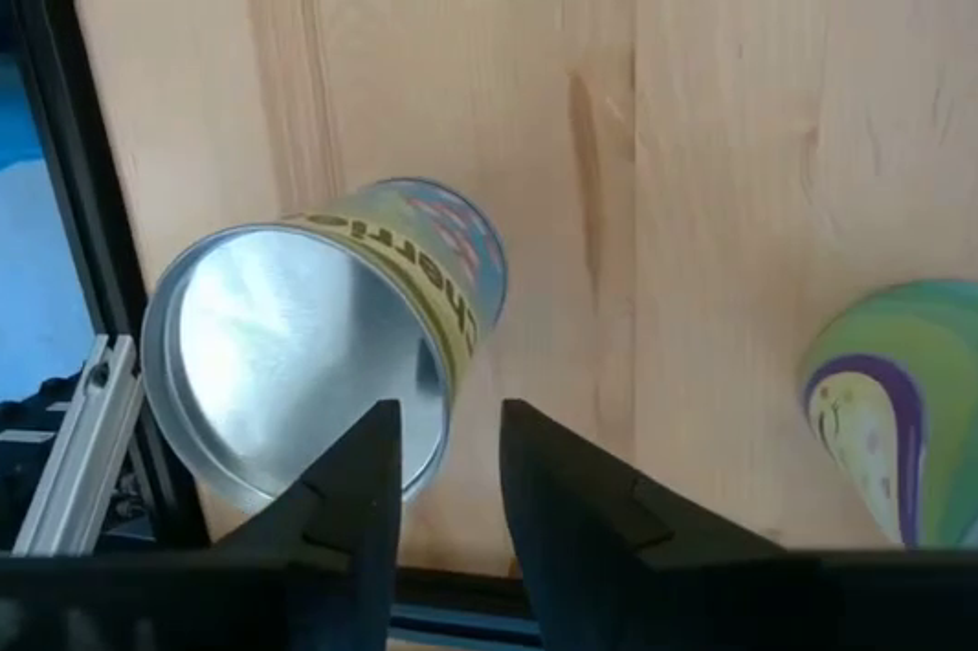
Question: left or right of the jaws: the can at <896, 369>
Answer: That's right.

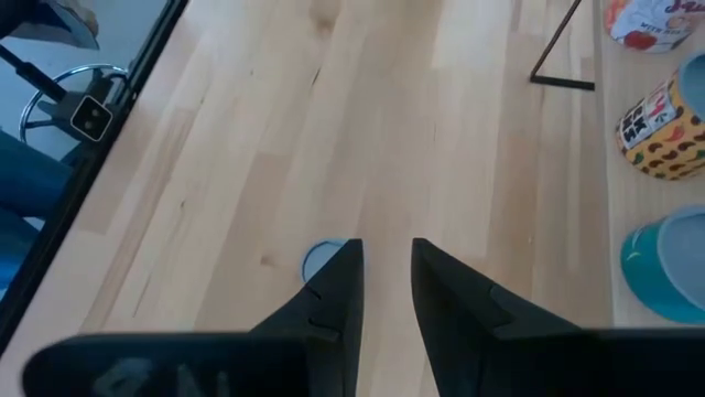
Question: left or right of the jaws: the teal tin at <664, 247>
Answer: That's right.

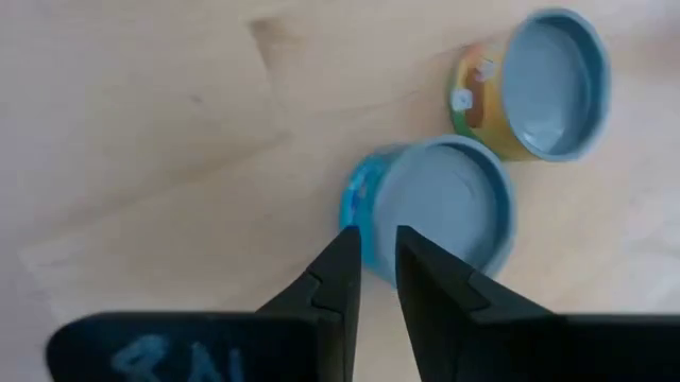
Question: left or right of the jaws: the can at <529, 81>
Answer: That's right.

